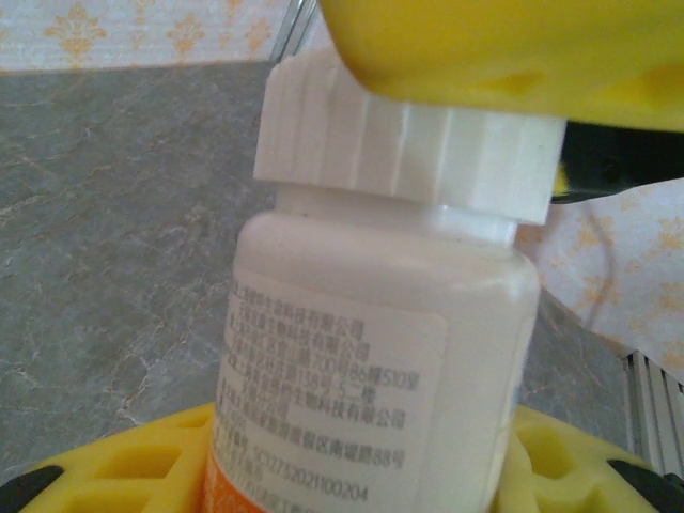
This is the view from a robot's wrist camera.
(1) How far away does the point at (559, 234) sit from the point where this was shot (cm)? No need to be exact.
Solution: 62
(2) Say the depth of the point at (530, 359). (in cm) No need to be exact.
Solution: 48
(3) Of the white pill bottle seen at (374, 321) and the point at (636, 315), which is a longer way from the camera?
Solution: point at (636, 315)
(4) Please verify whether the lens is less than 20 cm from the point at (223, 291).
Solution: no
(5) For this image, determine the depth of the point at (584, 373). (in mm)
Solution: 516
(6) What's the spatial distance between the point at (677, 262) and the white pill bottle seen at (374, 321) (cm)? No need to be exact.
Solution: 68
